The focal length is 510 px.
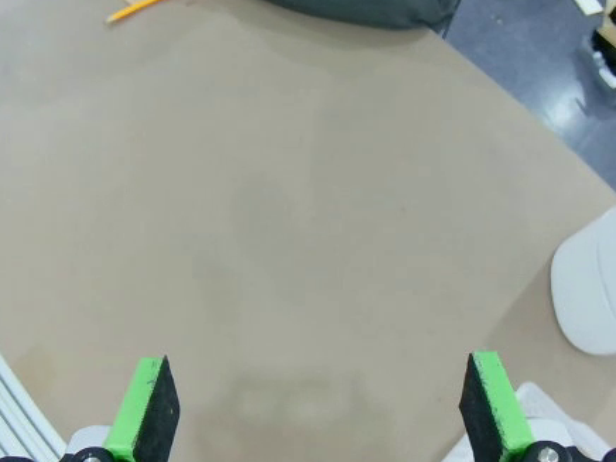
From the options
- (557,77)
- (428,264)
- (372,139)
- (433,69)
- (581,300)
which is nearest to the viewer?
(581,300)

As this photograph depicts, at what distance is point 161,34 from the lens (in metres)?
0.553

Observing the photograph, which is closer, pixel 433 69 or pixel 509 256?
pixel 509 256

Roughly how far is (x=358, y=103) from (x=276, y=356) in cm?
27.4

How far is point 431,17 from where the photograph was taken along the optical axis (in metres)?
0.546

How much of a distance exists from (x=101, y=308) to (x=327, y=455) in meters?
0.244

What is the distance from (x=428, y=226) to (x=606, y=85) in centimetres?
152.6

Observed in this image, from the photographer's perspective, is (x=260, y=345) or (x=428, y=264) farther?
(x=428, y=264)

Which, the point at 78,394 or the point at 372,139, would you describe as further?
the point at 372,139

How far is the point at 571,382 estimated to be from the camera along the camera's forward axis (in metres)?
0.448

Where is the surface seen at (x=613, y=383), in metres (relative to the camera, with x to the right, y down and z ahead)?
(0.314, 0.159, 0.448)

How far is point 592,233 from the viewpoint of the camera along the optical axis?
41.5cm

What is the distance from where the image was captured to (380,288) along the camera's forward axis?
471mm

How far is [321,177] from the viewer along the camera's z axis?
503mm

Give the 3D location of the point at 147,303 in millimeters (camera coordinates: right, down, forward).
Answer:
(-148, 66, 455)

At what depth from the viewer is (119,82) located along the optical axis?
1.735 ft

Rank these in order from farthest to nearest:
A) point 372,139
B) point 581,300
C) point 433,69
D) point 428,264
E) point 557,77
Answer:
point 557,77
point 433,69
point 372,139
point 428,264
point 581,300

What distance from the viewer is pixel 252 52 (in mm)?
549

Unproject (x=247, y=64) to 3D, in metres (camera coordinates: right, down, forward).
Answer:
(-0.067, -0.183, 0.543)

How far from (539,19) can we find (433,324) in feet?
5.727

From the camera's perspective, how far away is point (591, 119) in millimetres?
1601

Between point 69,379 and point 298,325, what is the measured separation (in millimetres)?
220

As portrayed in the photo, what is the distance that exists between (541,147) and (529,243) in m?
0.120
